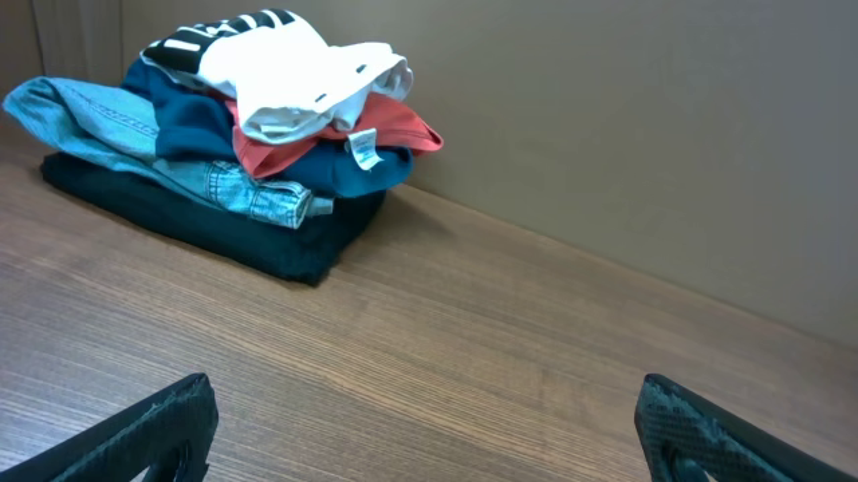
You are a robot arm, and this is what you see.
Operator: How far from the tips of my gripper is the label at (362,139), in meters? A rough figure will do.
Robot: approx. 0.35m
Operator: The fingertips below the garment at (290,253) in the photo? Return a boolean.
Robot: true
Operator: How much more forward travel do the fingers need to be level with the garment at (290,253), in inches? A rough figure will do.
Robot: approx. 10in
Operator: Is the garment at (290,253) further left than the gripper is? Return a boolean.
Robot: true
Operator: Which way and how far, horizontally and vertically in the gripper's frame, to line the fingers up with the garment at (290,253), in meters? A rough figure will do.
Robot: left by 0.12m / down by 0.10m
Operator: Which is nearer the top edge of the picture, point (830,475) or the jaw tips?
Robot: the jaw tips
